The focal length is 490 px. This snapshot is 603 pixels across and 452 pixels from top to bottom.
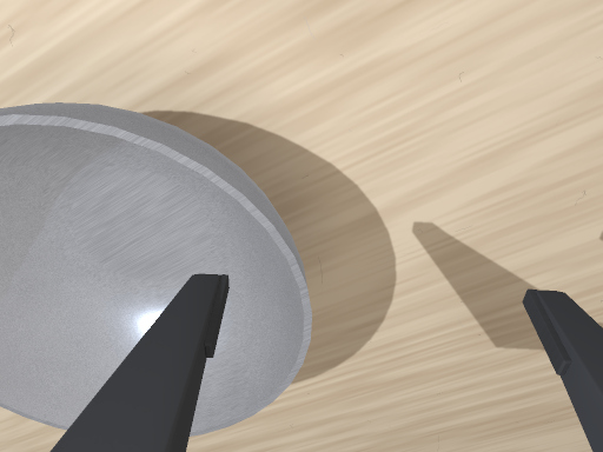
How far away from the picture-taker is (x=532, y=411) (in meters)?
0.32

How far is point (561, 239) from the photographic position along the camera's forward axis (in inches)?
9.46

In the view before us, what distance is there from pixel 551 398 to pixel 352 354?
134 millimetres

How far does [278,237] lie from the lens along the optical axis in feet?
0.54

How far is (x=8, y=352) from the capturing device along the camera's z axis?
0.23 metres

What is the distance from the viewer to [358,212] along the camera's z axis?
0.769 ft

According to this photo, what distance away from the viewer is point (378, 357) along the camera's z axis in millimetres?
293

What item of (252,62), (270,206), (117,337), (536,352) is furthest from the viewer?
(536,352)

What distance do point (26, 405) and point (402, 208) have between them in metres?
0.20

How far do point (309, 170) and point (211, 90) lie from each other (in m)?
0.06

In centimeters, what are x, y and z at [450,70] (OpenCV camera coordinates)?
(5.9, -6.2, 19.4)

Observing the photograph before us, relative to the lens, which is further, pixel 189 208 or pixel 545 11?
pixel 189 208

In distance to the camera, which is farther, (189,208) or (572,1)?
(189,208)

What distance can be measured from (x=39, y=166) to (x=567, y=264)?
0.837ft

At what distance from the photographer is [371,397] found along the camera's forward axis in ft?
1.04

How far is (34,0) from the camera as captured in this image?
7.24 inches

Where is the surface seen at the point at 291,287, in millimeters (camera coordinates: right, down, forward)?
(-4, 27, 211)
